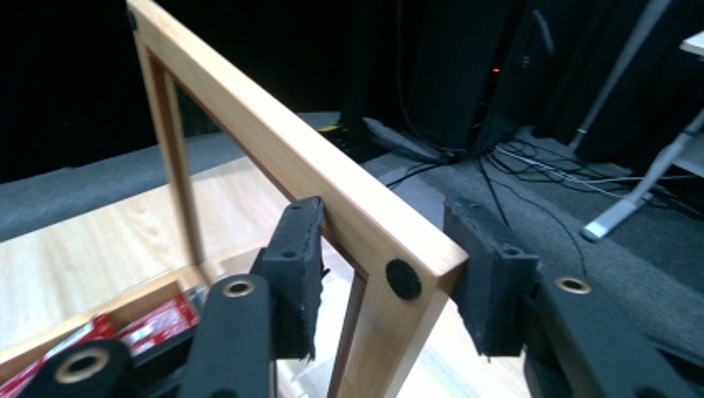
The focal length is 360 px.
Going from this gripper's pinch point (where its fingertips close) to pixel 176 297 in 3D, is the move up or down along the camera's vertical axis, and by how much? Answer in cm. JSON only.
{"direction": "down", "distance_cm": 8.6}

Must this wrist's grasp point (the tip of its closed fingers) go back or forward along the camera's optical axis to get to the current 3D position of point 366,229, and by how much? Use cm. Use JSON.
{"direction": "back", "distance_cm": 2.3}

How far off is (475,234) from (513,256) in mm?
11

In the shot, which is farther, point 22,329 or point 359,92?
point 359,92

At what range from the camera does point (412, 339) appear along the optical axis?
9.1 centimetres

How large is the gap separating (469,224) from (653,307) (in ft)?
5.09

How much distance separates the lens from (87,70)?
44.81 inches

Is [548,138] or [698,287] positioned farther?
[548,138]

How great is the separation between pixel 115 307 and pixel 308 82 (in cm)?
141.7

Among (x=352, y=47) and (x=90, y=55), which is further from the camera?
(x=352, y=47)

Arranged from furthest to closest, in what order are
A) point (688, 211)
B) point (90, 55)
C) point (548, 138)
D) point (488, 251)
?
point (548, 138) > point (688, 211) > point (90, 55) > point (488, 251)

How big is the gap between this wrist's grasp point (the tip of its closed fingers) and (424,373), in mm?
305

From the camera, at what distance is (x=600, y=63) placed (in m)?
1.66

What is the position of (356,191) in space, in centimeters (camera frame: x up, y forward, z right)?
(0.2, 9.3, 0.1)

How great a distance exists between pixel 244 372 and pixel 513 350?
0.06 meters

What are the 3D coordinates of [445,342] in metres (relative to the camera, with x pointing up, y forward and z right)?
(-0.154, 0.384, 0.101)

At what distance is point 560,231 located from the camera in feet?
4.76

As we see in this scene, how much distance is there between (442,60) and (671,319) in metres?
1.20

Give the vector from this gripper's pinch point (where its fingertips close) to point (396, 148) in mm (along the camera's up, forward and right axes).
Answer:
(249, 1626, 206)

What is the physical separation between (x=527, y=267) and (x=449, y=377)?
1.106 feet

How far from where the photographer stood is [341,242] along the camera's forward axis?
0.10 m

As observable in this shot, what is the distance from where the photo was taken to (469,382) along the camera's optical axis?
356 mm

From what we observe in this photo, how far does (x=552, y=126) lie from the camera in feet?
6.40

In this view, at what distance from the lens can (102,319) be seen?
0.960 ft

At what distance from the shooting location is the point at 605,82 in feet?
5.59

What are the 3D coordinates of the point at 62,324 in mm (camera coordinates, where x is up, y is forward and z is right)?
(-102, 290, -234)

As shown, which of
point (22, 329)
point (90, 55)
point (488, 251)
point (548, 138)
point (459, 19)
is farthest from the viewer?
point (548, 138)
